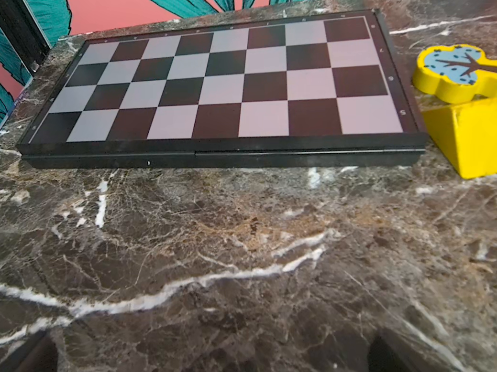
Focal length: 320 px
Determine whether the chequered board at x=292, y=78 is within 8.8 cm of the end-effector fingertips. No.
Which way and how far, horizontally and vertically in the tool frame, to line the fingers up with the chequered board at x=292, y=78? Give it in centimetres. 5.9 cm right, 3.5 cm up.
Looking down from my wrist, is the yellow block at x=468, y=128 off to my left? No.
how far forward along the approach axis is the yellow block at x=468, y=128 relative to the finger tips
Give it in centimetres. 11.6 cm.
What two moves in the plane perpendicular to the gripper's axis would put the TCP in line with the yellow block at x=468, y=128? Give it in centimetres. 15.1 cm right, 2.1 cm up.
